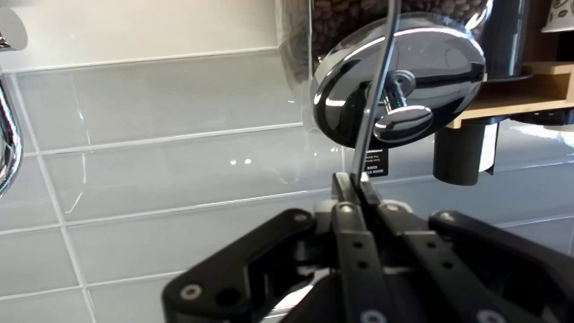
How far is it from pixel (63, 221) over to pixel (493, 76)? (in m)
About 0.566 meters.
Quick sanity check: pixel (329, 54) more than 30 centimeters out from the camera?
No.
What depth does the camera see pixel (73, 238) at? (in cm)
About 46.7 centimeters.
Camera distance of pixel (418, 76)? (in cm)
About 24.7 centimeters.
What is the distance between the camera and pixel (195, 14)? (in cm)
About 39.9 centimeters.
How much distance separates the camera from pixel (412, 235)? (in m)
About 0.103 meters.
